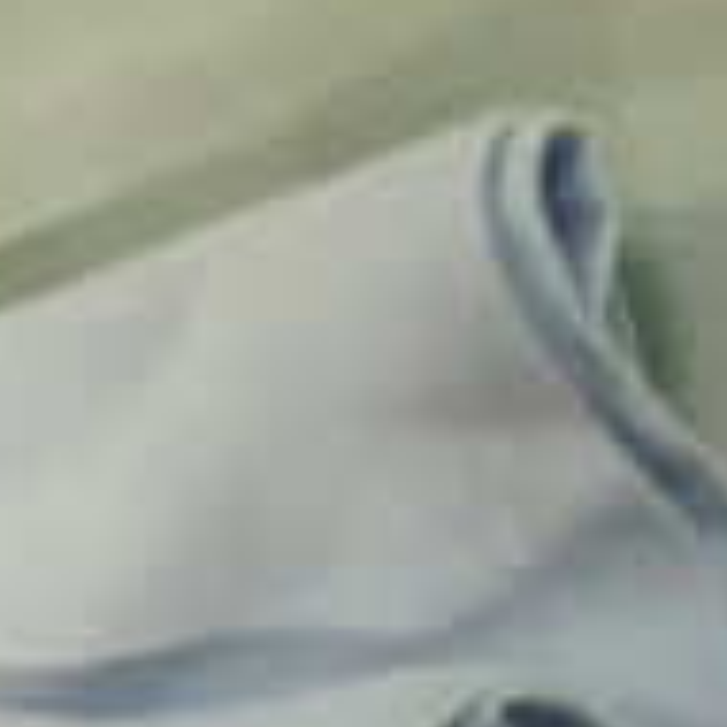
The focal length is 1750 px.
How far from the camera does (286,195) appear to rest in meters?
0.20

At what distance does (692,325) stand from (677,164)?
0.01 m

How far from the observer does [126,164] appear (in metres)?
0.21

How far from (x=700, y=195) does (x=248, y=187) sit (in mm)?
55

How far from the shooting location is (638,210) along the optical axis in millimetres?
170

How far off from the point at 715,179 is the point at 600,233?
13 mm

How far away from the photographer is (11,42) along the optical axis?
0.22 meters

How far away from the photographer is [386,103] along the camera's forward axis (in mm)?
185

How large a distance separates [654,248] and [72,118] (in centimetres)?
7.9

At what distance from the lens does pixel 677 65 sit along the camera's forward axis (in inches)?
6.47

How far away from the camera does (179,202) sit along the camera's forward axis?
20.7cm

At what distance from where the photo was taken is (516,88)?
0.18 meters

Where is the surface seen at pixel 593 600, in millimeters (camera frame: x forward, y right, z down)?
(181, 24, 24)

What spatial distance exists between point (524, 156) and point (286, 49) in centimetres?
3.3

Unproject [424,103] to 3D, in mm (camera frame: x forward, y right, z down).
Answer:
(183, 6, -26)

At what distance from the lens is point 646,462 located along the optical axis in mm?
174

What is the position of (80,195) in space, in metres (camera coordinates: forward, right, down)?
(0.216, -0.035, -0.021)
